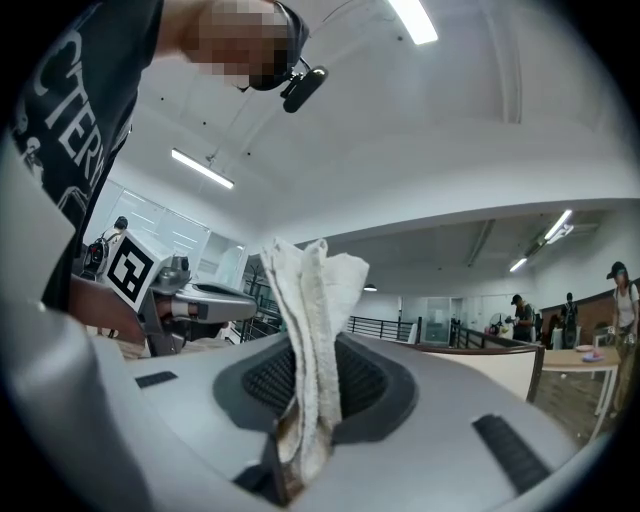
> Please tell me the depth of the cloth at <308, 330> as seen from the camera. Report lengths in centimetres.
The z-distance from the camera to the cloth at <308, 330> is 9.3 cm.
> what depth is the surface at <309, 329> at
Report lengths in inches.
The estimated depth of the surface at <309, 329> from the camera is 3.7 in.
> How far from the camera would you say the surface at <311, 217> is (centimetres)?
The distance between the lens and the surface at <311, 217> is 240.5 cm.
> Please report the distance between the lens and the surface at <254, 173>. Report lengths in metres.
The camera sees the surface at <254, 173> at a depth of 2.893 m.
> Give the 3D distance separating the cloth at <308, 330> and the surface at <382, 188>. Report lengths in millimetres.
The cloth at <308, 330> and the surface at <382, 188> are 1992 mm apart.
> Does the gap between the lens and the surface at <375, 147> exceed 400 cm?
No
